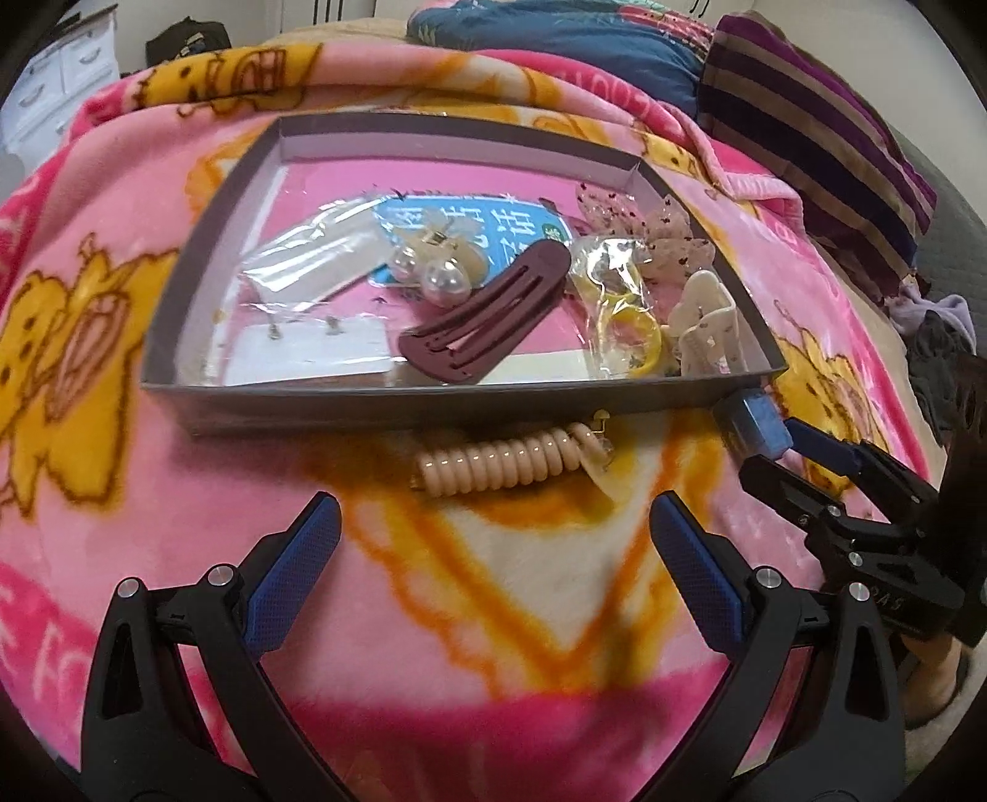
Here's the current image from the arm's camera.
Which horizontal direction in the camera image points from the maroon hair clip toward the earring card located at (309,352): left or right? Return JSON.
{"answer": "left"}
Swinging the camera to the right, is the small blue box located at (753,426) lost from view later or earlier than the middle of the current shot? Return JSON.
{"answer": "later"}
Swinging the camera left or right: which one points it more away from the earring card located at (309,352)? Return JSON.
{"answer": "right"}
